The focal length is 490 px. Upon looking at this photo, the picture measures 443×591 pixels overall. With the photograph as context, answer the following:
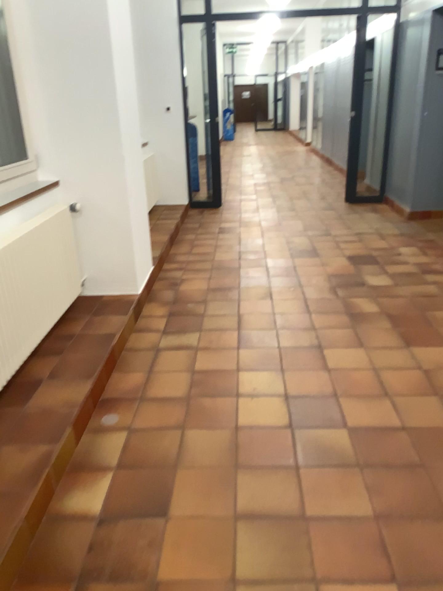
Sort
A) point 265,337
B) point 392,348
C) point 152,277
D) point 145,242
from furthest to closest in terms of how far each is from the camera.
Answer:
point 152,277, point 145,242, point 265,337, point 392,348

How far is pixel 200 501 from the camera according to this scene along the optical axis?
1.83 metres

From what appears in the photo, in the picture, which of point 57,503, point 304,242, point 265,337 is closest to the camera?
point 57,503

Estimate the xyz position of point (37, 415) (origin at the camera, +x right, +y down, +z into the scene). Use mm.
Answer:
(-814, 561, 2162)

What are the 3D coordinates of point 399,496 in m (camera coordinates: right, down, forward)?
(0.66, 0.77, 1.82)

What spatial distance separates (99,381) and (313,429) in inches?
44.1

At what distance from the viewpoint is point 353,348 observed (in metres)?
2.89

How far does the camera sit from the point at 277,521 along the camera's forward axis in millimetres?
1729

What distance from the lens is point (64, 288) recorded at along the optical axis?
308 cm

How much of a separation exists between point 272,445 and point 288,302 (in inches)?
62.9

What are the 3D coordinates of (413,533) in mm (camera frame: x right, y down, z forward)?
(656, 832, 1663)

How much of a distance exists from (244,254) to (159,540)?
3.24 metres

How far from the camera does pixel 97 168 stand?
323 cm

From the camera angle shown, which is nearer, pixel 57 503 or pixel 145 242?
pixel 57 503

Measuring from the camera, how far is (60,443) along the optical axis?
1998 millimetres

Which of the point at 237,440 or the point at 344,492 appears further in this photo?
the point at 237,440

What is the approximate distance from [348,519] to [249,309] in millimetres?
1889

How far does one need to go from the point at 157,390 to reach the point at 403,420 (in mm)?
1216

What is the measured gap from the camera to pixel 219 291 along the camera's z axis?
12.5ft

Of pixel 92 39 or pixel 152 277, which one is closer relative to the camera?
pixel 92 39

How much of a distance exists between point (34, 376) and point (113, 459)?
699 millimetres

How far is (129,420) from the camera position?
231cm

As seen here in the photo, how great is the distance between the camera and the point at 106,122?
10.3 feet
